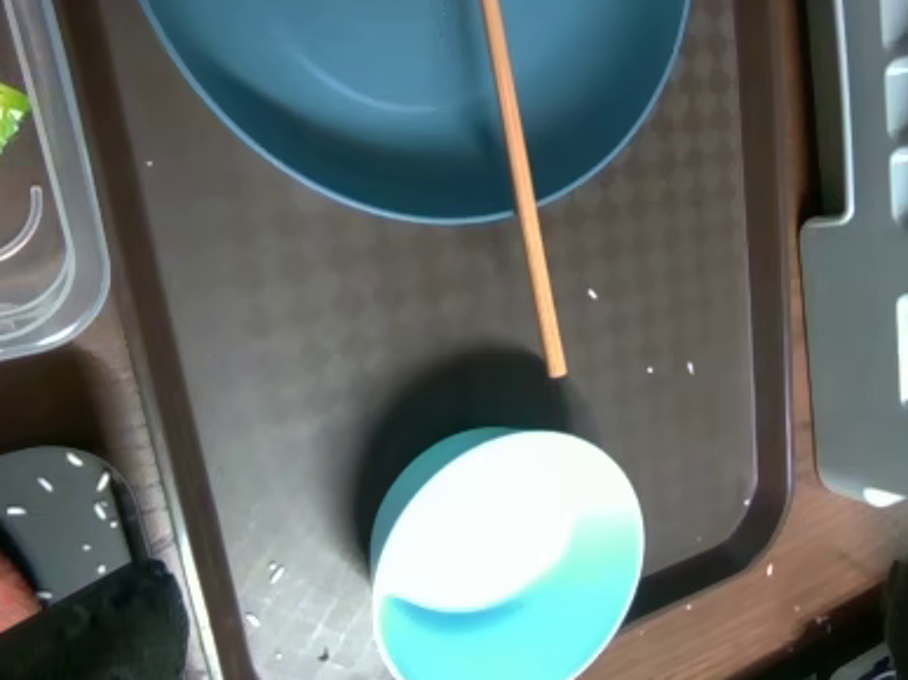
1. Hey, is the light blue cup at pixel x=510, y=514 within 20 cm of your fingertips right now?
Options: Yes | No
No
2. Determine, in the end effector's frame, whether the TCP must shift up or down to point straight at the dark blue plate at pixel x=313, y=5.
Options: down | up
up
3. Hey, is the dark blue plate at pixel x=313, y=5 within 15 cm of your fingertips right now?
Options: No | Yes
No
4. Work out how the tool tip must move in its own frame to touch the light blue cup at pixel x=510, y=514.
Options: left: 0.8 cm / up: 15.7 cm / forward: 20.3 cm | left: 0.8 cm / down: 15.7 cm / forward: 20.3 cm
left: 0.8 cm / down: 15.7 cm / forward: 20.3 cm
